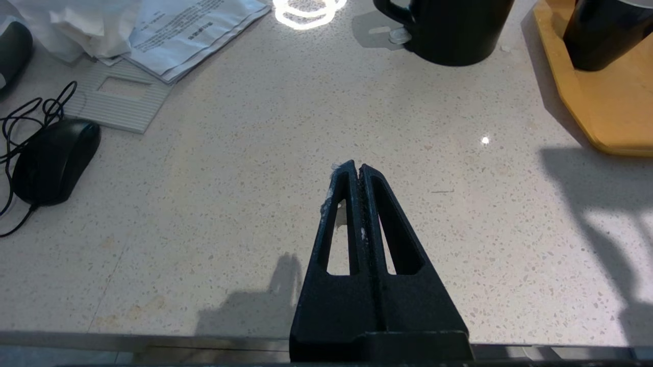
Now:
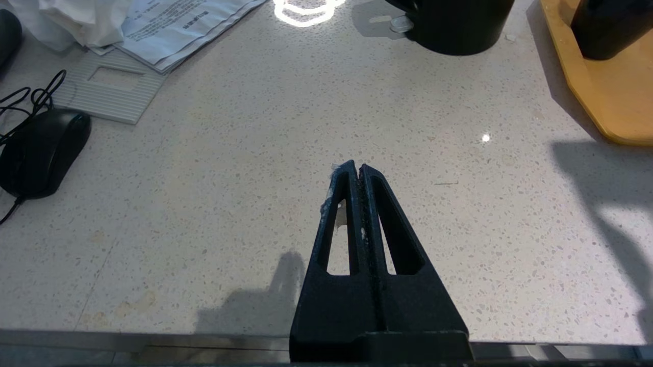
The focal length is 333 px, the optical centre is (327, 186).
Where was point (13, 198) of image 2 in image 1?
[27, 205]
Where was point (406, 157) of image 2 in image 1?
[404, 166]
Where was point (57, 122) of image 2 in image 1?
[69, 131]
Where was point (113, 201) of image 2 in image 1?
[123, 208]
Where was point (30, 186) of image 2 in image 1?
[43, 193]
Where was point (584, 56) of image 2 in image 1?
[576, 67]
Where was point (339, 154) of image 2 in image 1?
[339, 163]
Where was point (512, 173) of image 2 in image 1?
[506, 182]
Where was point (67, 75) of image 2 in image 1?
[78, 85]
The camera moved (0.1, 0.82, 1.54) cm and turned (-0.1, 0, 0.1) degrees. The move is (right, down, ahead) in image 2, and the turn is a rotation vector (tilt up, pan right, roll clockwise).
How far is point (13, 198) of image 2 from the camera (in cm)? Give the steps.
Same point in image 1: (27, 205)
Lens distortion: small
Corrected for the turn = (27, 205) rotated by (0.1, 0, -0.1) degrees = (27, 205)
Disparity in x = 27 − 13 = 14 px
Pixels from centre = 27 − 327 = -300 px
Depth = (focal length × move right − pixels from centre × move ahead) ÷ disparity = (333 × 0.1 − (-300) × 1.54) ÷ 14 = (33.3 − (-462)) ÷ 14 = 495.3 ÷ 14 = 35.4 cm
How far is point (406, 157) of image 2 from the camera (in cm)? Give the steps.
Same point in image 1: (404, 166)
Lens distortion: small
Corrected for the turn = (404, 166) rotated by (0.1, 0, -0.1) degrees = (404, 165)
Disparity in y = 165 − 157 = 8 px, too small to triangulate
Estimated depth ≈ 37.2 cm
